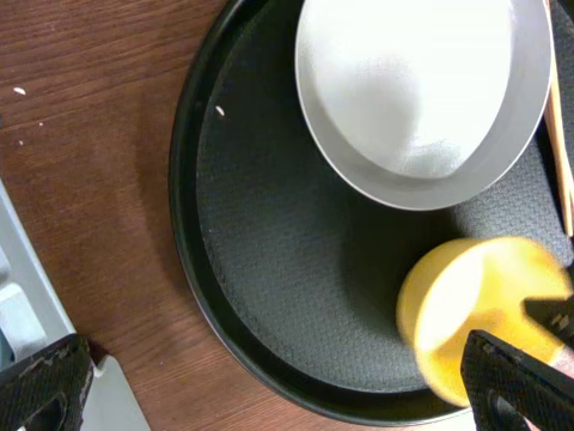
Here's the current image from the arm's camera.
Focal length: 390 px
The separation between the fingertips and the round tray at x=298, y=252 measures 18 cm.
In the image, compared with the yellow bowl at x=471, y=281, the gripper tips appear lower.
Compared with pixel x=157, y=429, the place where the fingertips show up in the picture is higher.
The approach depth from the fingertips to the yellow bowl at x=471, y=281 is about 17 cm.
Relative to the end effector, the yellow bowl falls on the right.
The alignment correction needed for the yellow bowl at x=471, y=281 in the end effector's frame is 15 cm right and 10 cm down.
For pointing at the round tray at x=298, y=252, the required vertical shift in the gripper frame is down.
